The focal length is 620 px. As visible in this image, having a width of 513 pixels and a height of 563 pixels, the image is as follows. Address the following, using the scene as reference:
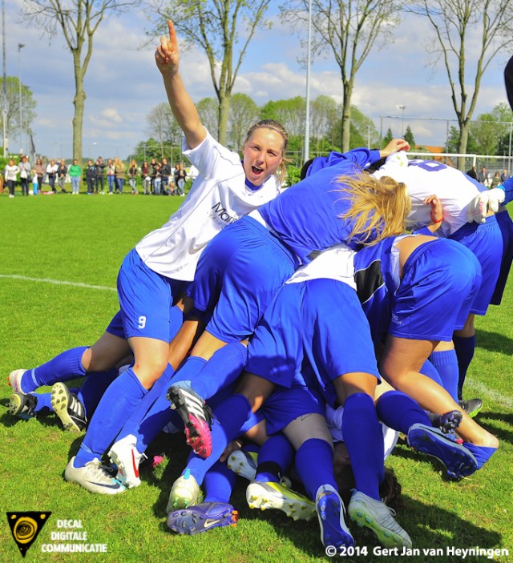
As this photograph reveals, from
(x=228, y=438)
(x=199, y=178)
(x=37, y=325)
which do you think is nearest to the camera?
(x=228, y=438)

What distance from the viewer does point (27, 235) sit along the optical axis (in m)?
13.1

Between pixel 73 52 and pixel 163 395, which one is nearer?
pixel 163 395

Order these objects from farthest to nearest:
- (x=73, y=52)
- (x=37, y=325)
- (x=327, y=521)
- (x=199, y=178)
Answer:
1. (x=73, y=52)
2. (x=37, y=325)
3. (x=199, y=178)
4. (x=327, y=521)

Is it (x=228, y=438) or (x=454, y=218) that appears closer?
(x=228, y=438)

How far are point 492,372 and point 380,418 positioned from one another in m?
2.48

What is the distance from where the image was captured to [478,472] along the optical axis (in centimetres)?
351

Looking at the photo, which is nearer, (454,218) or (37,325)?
(454,218)

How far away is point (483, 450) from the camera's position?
10.9 ft

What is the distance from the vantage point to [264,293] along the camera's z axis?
3.49 meters

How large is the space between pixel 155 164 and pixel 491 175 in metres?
18.3

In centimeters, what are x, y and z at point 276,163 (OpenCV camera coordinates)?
(13, -76, 399)

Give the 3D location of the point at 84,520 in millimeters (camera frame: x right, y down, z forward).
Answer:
(-796, 1110, 2869)

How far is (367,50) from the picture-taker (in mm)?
31109

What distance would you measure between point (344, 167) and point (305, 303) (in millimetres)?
976

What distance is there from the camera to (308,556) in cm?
263

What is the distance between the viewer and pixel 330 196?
3598 mm

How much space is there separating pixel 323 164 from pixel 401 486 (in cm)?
214

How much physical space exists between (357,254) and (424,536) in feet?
5.29

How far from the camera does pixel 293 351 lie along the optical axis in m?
3.39

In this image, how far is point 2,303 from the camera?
289 inches

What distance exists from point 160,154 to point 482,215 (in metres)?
45.4

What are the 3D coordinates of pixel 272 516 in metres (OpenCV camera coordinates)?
(0.08, 1.13, 2.97)
